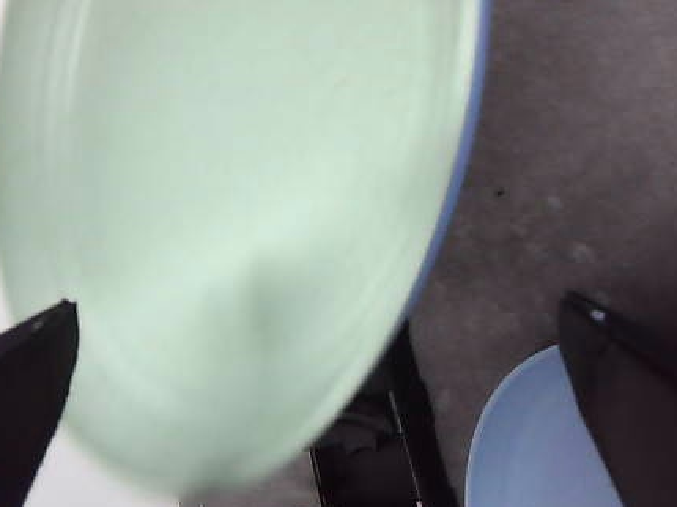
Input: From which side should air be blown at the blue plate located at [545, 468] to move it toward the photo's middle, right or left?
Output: Right
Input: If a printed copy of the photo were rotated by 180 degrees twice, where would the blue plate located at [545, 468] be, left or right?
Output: Right
